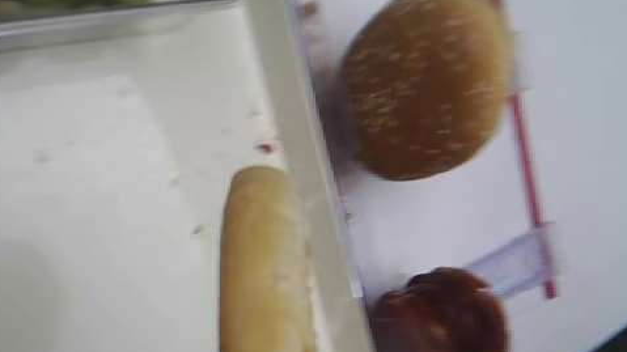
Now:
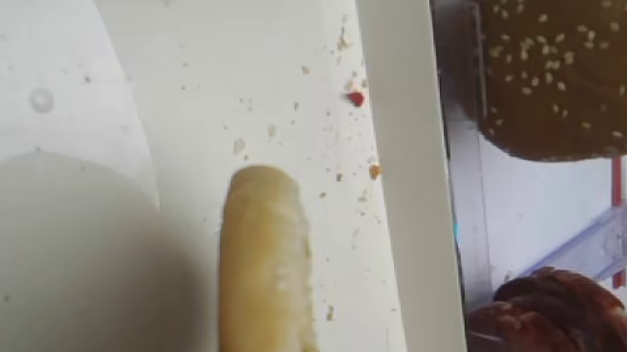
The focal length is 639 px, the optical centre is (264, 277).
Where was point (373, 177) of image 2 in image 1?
hidden
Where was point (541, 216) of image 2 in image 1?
[452, 234]
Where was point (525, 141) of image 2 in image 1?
[384, 166]
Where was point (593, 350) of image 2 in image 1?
[463, 319]
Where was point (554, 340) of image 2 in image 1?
[427, 310]
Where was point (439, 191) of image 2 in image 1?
[331, 205]
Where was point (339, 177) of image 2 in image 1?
hidden
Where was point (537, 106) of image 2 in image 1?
[384, 138]
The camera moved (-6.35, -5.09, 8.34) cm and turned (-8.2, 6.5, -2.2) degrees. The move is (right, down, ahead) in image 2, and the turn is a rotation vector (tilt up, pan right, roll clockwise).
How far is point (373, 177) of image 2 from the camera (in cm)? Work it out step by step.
Same point in image 1: hidden, so can't triangulate
Depth ≈ 24.0 cm
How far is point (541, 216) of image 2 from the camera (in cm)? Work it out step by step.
Same point in image 1: (452, 234)
Lens distortion: small
Without the rotation = (452, 234) rotated by (8.2, -6.5, 2.2) degrees = (381, 149)
Shift in x = 381 - 541 = -160 px
Pixels from centre = 381 - 264 = 117 px
Depth = (focal length * move right - pixels from centre * move ahead) / shift = (639 * (-6.35) - 117 * 8.34) / (-160) = (-4057.65 - 975.78) / (-160) = -5033.43 / (-160) = 31.5 cm
